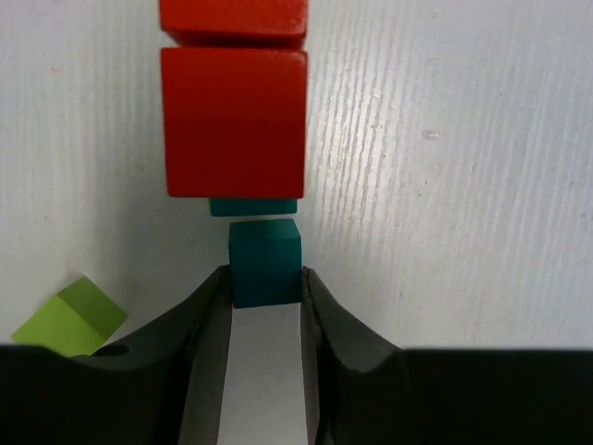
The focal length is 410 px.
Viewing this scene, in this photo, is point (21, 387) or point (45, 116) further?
point (45, 116)

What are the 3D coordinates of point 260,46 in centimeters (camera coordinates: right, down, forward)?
(-0.6, -3.0, 6.9)

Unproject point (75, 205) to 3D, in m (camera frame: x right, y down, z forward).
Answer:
(-0.089, -0.007, 0.159)

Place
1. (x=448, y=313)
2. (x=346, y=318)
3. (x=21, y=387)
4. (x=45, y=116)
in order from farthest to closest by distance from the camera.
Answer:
(x=448, y=313)
(x=45, y=116)
(x=346, y=318)
(x=21, y=387)

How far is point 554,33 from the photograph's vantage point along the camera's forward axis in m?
0.158

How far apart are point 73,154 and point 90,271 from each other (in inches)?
1.87

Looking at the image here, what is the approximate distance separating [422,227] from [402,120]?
0.044m

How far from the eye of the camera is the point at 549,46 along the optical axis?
158 millimetres

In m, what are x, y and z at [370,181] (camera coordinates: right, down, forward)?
(0.030, -0.016, 0.164)

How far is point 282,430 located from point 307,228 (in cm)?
9.3

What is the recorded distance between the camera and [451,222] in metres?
0.168

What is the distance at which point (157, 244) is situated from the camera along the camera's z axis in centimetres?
16.3

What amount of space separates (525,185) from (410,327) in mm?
75

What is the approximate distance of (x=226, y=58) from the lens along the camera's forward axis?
0.218 ft

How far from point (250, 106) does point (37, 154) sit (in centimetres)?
12.8

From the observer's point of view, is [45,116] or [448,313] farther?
[448,313]

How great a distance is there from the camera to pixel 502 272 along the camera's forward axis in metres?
0.172

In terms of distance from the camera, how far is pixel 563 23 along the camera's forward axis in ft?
0.516

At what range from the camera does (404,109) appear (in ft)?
0.524

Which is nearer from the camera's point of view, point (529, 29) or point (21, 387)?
point (21, 387)

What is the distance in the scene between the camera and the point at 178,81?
0.067 m

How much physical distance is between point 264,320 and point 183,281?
38mm

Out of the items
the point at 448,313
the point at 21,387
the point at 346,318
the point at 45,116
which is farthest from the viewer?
the point at 448,313
